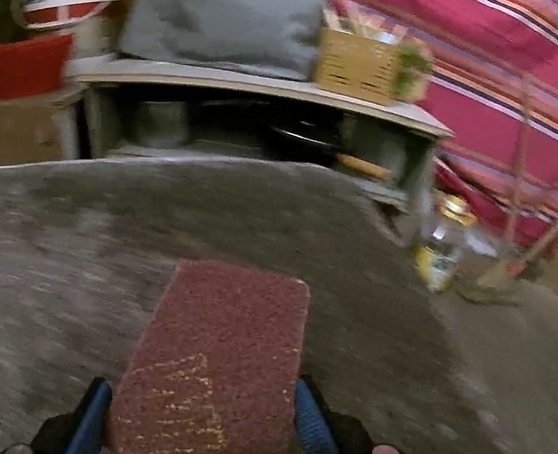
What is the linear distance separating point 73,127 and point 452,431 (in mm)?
763

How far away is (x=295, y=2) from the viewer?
0.665 m

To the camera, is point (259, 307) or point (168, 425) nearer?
point (168, 425)

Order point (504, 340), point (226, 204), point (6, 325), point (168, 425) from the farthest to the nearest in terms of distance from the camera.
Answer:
point (504, 340)
point (226, 204)
point (6, 325)
point (168, 425)

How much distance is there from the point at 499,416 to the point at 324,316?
0.149m

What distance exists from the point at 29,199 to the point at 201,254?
19.4cm

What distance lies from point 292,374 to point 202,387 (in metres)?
0.031

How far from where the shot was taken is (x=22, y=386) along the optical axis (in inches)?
6.26

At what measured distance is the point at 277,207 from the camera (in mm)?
366

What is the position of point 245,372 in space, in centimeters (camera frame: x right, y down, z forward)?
(-1.0, 4.6, 11.2)

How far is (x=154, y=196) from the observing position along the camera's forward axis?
349 mm

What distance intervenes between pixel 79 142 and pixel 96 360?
64.2 cm

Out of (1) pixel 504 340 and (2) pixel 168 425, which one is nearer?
(2) pixel 168 425

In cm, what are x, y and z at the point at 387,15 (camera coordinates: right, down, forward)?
(34.0, -61.0, 92.1)

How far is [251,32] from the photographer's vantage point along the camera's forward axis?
70.3 centimetres

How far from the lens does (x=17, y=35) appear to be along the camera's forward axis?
2.398ft

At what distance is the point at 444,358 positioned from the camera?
0.777 ft

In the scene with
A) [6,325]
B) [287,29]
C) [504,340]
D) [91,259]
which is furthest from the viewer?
[504,340]

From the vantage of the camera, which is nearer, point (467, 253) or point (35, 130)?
point (35, 130)

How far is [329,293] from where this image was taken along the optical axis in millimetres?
273

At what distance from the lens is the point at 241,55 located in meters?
0.738

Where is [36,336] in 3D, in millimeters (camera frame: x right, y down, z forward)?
(-151, 66, 190)

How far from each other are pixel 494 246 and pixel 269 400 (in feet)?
4.765
